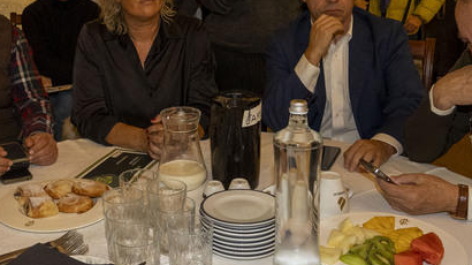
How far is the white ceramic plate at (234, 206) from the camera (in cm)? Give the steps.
Edges: (202, 206), (275, 206)
Physical size: about 16.8 cm
Size in the image = 275 - 202 = 73 px
Focal length: about 580 px
Distance = focal length * physical size / size in the image = 580 * 16.8 / 73 = 133.5 cm
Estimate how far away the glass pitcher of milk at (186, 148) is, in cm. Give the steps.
Edges: (195, 108), (193, 200)
Physical size: about 23.8 cm
Size in the image = sqrt((195 - 193)^2 + (200 - 108)^2) = 92 px
Distance = focal length * physical size / size in the image = 580 * 23.8 / 92 = 150.0 cm
